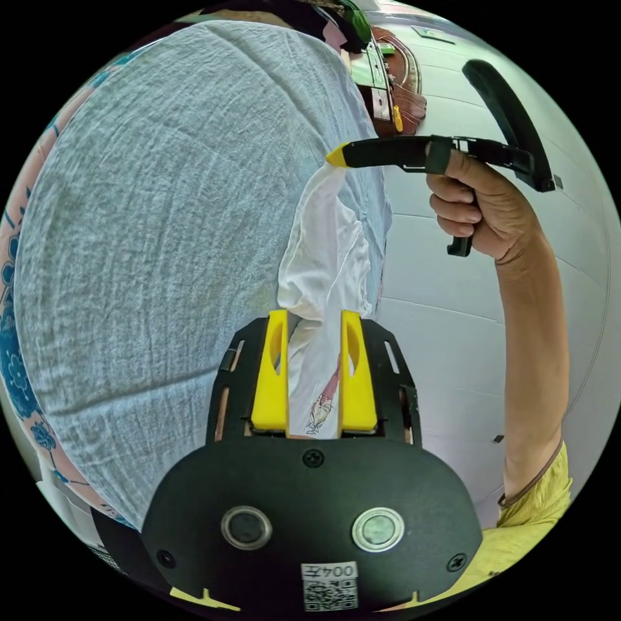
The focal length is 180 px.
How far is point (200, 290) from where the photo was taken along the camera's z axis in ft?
0.407

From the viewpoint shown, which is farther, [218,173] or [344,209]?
[344,209]

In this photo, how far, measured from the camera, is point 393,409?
65 millimetres

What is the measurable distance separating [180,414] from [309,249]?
0.841 feet

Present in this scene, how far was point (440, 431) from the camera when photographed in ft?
4.648

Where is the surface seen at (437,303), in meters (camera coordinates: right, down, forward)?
(0.972, -0.106, 1.232)

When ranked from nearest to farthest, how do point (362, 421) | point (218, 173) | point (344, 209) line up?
point (362, 421) < point (218, 173) < point (344, 209)

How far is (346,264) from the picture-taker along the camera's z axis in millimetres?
406

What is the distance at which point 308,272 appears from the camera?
0.272m

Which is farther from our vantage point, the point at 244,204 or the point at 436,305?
the point at 436,305

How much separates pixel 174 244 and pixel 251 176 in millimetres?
98

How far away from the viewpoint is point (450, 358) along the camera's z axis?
1.260 metres

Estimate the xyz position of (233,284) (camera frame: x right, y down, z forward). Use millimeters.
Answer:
(-72, -29, 154)

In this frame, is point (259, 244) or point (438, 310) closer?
point (259, 244)

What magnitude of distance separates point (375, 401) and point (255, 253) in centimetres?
16.3

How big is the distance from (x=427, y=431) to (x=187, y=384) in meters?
2.244

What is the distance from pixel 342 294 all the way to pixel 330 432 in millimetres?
527

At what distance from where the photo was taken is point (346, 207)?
1.172ft

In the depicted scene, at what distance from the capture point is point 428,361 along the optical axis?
1368mm

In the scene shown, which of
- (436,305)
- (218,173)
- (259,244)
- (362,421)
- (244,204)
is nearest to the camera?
(362,421)

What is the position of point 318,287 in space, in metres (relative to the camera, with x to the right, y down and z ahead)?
(0.009, -0.050, 0.312)

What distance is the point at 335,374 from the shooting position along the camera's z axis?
496mm

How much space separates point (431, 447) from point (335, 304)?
2299mm
